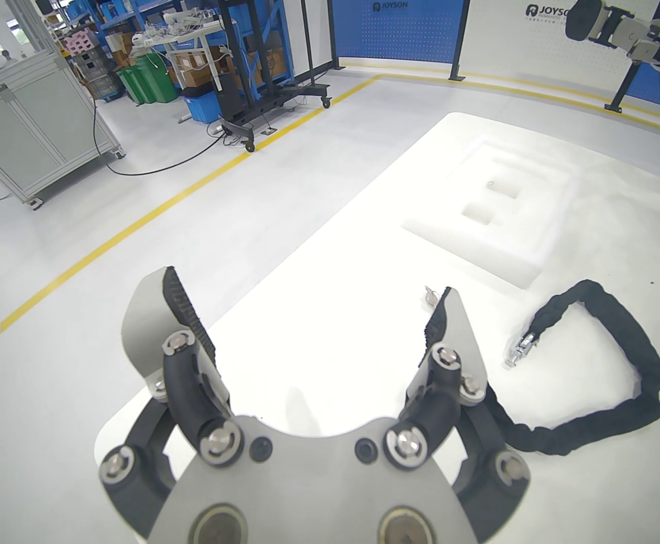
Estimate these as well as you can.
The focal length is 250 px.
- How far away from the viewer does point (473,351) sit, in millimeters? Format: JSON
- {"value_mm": 89}
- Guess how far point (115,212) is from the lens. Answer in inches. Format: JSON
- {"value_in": 66.7}
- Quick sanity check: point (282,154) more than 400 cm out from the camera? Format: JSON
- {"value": false}
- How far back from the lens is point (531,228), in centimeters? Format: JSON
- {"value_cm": 33.7}
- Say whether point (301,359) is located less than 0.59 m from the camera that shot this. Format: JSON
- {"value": true}
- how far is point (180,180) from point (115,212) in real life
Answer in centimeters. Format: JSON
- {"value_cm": 50.4}
